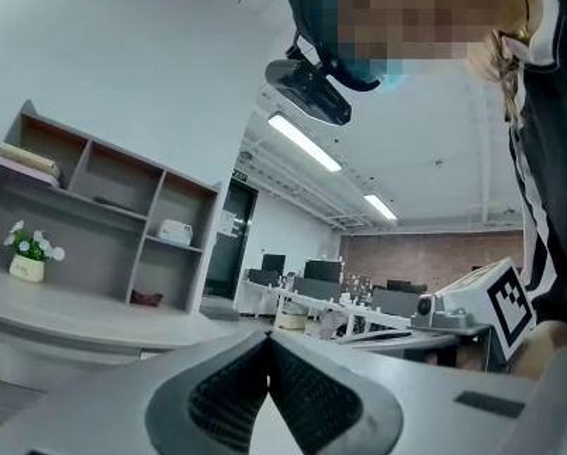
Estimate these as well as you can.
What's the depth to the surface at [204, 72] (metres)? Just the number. 1.044
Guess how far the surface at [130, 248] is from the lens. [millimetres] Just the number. 769
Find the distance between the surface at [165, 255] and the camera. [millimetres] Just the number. 877
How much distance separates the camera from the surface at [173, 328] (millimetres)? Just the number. 590
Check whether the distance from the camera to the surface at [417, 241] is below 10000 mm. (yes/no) Yes
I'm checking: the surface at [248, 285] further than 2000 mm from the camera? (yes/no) Yes
